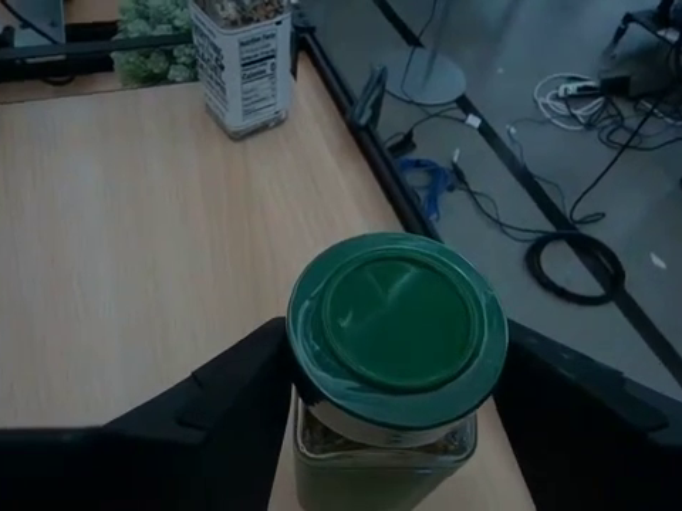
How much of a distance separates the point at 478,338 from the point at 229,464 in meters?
0.049

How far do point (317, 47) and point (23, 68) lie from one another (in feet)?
1.069

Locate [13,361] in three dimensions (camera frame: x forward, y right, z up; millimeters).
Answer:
(201, -143, -46)

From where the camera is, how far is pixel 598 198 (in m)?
1.667

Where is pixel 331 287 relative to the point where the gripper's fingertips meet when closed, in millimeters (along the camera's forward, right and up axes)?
(-17, -13, 12)

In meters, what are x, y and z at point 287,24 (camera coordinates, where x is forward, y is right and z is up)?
(0.244, -0.028, 0.122)

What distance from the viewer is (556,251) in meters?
1.491

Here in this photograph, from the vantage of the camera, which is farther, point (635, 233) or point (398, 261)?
point (635, 233)

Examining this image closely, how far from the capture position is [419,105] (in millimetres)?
1836

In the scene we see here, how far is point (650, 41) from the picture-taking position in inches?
92.45

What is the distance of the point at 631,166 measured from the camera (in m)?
1.791

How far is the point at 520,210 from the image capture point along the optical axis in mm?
1580

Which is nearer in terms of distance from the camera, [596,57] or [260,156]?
[260,156]

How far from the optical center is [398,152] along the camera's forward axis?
5.405 ft

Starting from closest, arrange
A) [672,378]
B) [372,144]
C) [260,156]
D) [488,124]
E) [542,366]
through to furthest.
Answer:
[542,366], [260,156], [372,144], [672,378], [488,124]

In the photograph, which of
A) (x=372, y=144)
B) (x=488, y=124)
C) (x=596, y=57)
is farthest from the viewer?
(x=596, y=57)

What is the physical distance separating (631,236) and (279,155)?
5.434 ft

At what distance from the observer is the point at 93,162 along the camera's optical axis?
0.884 feet

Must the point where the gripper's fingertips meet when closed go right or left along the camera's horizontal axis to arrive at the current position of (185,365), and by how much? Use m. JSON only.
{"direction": "left", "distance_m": 0.082}

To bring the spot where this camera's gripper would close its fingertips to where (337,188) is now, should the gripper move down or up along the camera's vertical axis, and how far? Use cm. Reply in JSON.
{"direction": "up", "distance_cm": 6.0}

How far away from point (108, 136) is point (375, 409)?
0.269 metres

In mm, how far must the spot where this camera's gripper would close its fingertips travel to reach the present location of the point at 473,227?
1467

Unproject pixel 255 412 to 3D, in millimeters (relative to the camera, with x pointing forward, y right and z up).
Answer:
(75, -14, -25)

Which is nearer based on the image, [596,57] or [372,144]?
[372,144]

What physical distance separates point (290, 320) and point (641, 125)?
2292 millimetres

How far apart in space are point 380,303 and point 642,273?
5.597 ft

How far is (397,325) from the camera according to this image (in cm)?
8.8
